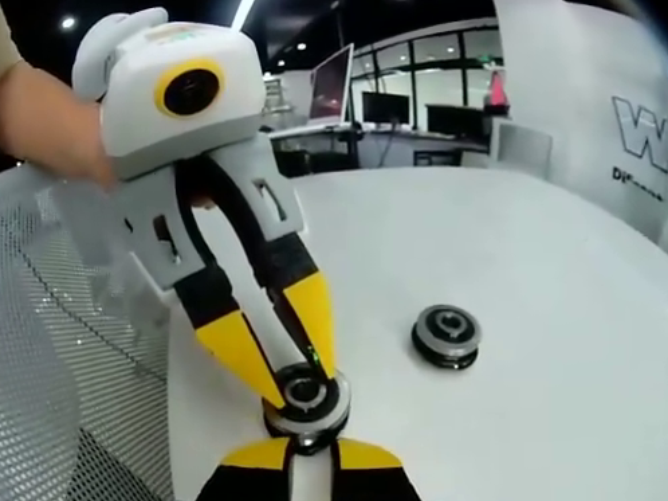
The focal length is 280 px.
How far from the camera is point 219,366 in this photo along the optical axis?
0.495ft

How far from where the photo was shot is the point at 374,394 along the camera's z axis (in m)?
0.134

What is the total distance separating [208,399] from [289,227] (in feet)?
0.336

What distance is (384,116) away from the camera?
236.3cm

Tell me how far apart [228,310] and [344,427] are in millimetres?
76

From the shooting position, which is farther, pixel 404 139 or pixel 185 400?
pixel 404 139

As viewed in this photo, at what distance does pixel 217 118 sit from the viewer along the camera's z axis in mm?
88

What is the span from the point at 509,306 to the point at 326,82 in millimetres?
822

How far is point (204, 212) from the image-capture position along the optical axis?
437mm

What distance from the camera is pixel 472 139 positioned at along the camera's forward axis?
7.099 ft

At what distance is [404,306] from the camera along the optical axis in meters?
0.202

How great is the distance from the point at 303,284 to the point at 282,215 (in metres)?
0.033

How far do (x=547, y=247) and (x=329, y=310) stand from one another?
35.5 centimetres

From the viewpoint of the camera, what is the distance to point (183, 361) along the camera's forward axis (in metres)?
0.152

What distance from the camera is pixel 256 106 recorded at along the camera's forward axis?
9.4 centimetres

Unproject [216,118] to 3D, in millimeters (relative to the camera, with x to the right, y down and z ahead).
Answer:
(-40, -49, 88)

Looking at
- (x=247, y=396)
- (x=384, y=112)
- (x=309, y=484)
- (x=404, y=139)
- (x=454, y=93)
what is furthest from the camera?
(x=454, y=93)

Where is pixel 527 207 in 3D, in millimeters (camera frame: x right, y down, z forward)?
(397, -105, 483)

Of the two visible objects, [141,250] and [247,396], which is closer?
[141,250]

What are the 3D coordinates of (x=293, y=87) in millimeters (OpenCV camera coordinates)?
(-584, -2664, 4038)

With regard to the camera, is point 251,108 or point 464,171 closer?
point 251,108

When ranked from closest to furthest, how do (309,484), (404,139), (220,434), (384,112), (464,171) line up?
(309,484) → (220,434) → (464,171) → (404,139) → (384,112)

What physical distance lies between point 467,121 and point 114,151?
10.302 ft
